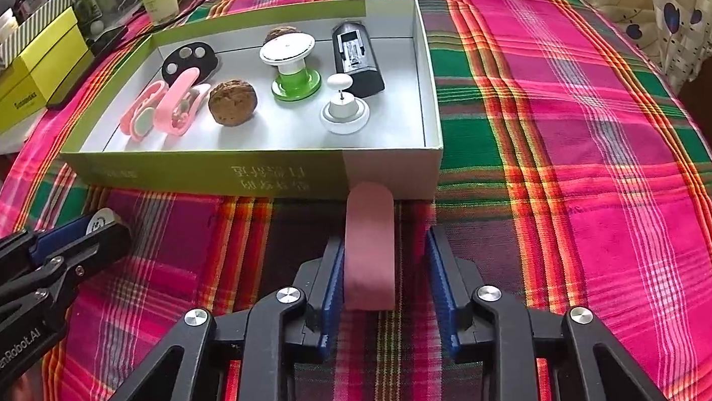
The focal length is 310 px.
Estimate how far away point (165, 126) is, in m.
0.159
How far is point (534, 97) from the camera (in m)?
0.177
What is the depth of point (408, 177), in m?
0.125
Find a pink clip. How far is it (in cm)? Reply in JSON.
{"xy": [175, 114], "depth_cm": 16.0}
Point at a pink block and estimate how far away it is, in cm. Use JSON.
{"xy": [371, 205], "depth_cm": 11.5}
